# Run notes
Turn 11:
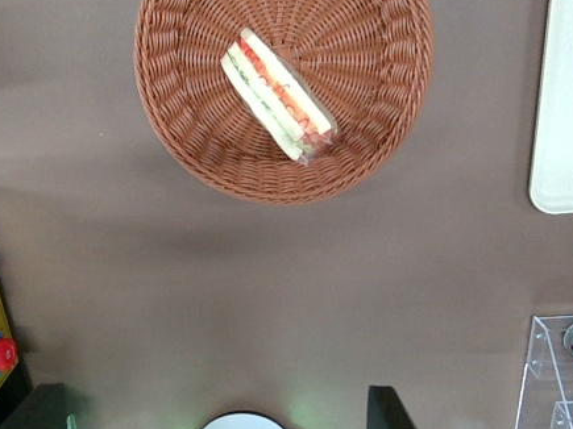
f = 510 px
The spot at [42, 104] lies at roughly 57 cm from the camera.
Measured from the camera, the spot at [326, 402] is 73 cm away.
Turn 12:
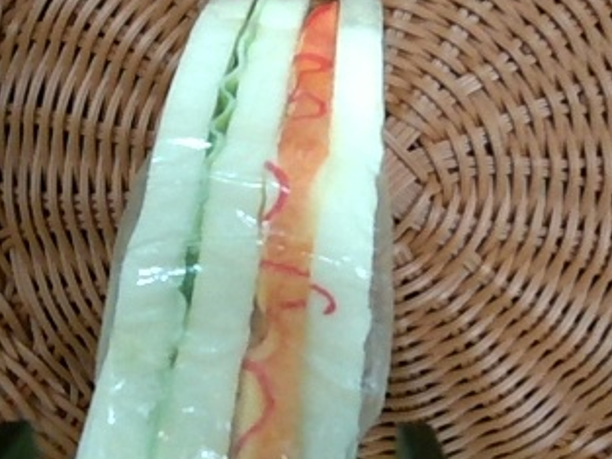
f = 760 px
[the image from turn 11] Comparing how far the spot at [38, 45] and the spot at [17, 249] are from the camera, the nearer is the spot at [38, 45].
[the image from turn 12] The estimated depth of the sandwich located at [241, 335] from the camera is 14 cm.
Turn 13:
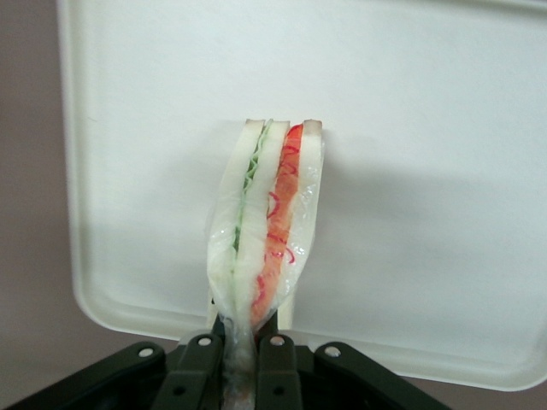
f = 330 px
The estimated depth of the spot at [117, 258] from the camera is 26 cm.
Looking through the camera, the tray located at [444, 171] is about 22 cm away.
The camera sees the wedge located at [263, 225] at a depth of 14 cm.
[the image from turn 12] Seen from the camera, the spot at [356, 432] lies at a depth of 14 cm.
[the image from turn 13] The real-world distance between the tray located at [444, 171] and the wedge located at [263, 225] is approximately 15 cm.
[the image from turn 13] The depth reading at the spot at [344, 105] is 21 cm.
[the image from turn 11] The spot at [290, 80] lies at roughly 48 cm from the camera.
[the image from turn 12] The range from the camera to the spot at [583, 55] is 21 cm.
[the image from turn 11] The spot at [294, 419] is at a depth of 74 cm.
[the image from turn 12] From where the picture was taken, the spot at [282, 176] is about 16 cm away.
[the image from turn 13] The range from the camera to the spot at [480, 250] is 24 cm.
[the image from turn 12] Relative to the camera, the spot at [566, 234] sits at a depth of 22 cm.
